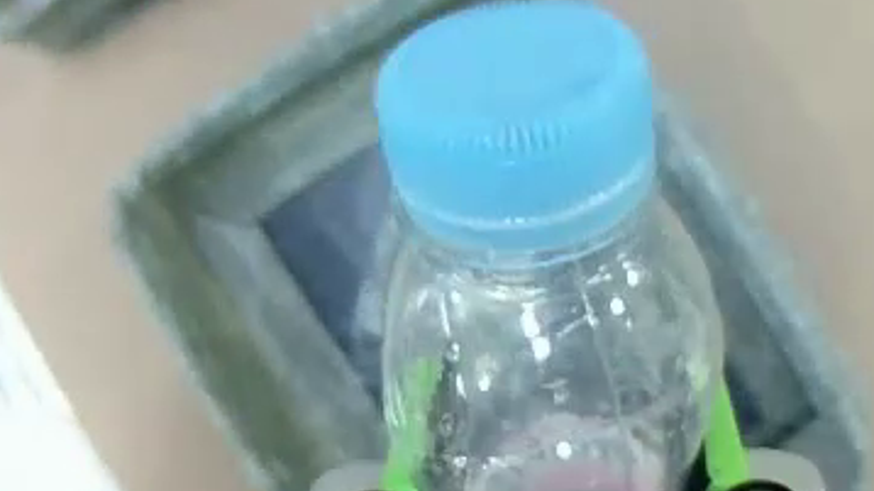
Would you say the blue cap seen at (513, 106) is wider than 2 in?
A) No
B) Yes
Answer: A)
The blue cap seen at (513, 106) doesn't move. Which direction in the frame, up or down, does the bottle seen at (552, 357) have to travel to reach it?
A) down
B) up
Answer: B)
